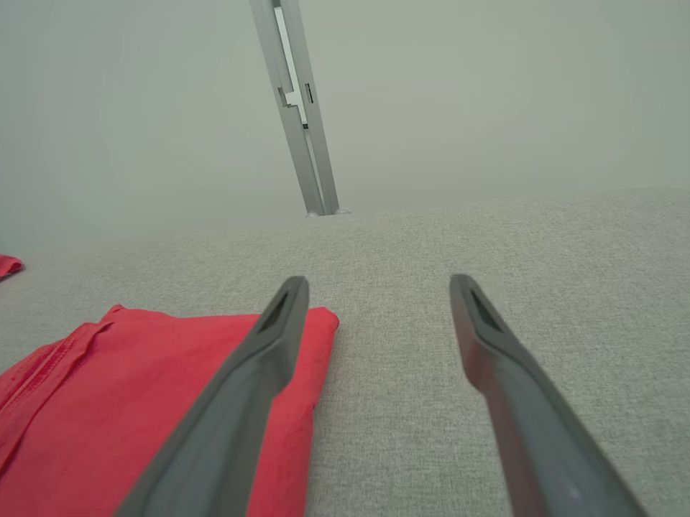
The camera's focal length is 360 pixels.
> How much depth separates the garment @ (122, 403) from the surface at (348, 223)?
22.8 cm.
> How much depth separates the surface at (258, 271) from the surface at (259, 76)?
32.0 cm.
> How much depth separates the surface at (108, 380) from the surface at (204, 94)?
49.4 cm.
> How much depth separates the surface at (318, 401) from the surface at (586, 26)?
33.8 cm.
> How far is the garment @ (122, 403) located from the surface at (258, 271)?
17.5 cm.
